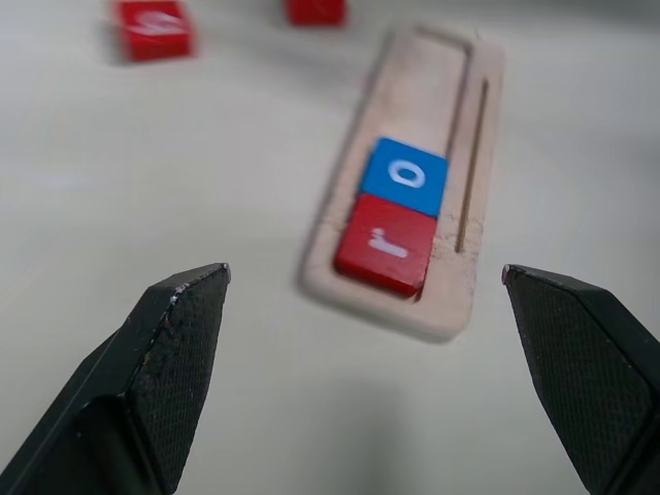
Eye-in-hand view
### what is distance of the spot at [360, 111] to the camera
19 cm.

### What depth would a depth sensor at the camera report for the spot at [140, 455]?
6 cm.

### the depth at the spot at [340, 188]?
16 cm.

